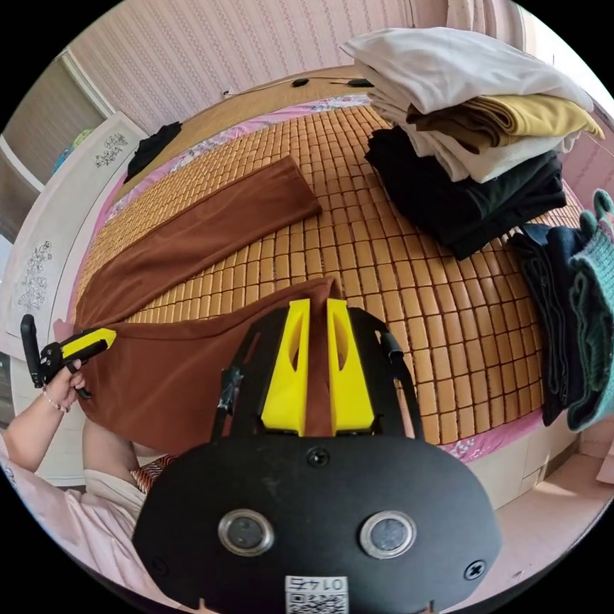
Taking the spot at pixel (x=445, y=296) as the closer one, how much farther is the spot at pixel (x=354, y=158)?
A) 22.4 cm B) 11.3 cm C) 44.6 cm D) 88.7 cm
B) 11.3 cm
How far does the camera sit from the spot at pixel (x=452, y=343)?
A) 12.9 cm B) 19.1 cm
B) 19.1 cm
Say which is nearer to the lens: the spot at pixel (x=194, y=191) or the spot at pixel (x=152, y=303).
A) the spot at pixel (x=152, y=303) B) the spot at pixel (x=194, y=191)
A) the spot at pixel (x=152, y=303)
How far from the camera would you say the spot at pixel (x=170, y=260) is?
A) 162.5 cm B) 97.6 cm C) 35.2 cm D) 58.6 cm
C) 35.2 cm
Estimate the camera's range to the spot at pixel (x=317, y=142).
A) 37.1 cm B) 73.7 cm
A) 37.1 cm
